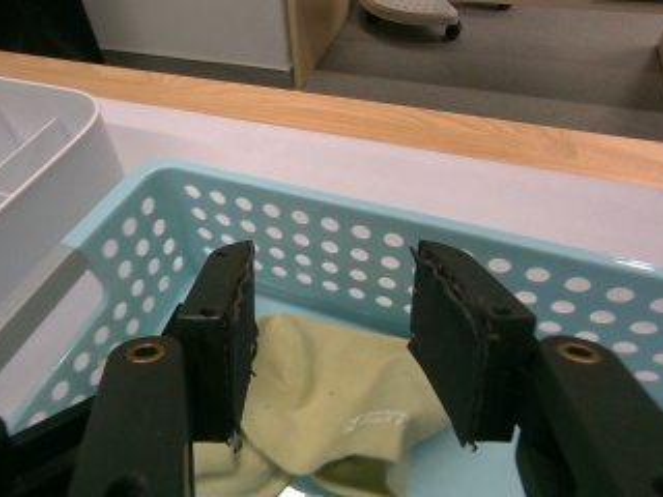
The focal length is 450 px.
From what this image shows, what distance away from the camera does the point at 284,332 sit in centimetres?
22.3

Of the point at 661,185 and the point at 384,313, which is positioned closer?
the point at 384,313

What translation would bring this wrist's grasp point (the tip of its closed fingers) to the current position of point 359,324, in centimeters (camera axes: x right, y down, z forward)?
(1.5, 3.6, 14.1)

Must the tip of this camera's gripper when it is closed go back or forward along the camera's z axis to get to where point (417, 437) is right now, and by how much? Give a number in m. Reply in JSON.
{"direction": "forward", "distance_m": 0.073}

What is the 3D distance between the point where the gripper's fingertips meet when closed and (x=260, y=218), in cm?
11.9

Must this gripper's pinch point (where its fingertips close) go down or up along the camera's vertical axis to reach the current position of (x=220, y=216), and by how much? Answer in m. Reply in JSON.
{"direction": "up", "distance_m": 0.023}

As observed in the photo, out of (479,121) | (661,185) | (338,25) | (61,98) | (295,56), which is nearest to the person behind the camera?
(61,98)

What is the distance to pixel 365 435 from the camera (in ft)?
0.565

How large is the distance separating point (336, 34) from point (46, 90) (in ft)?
5.508

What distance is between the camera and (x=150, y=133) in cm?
37.9

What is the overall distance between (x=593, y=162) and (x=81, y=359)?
0.382m

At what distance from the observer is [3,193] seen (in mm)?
250

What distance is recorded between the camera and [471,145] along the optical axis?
386 millimetres

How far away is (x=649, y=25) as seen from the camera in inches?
68.40

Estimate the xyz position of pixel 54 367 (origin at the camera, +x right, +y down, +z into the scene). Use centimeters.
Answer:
(-12.2, 5.2, 18.8)

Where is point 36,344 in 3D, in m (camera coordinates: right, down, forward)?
(-0.173, 0.057, 0.250)

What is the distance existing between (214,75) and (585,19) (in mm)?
1424

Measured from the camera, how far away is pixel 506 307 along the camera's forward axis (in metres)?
0.076

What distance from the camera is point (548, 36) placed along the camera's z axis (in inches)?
67.44

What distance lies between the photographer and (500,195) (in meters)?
0.320

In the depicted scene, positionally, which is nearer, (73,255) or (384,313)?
(73,255)

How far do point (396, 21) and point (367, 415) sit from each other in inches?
70.03

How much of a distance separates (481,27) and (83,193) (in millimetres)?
1871

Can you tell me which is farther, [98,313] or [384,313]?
[384,313]

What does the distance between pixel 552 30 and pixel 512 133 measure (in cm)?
166.7

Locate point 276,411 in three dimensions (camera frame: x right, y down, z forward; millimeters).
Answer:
(-26, 75, 205)

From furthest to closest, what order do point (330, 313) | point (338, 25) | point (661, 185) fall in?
point (338, 25) → point (661, 185) → point (330, 313)
